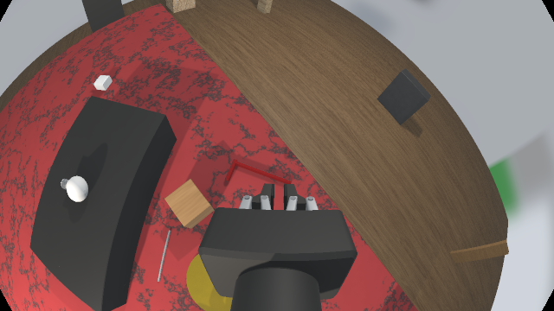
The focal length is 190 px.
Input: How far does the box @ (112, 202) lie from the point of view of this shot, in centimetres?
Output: About 13.9 centimetres
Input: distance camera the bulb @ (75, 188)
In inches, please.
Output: About 4.4 inches
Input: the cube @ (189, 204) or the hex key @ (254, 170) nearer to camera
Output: The cube
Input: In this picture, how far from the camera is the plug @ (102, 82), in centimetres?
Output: About 23.4 centimetres
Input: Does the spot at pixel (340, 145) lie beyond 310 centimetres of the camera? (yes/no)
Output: No
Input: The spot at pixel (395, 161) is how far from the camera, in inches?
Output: About 62.5 inches
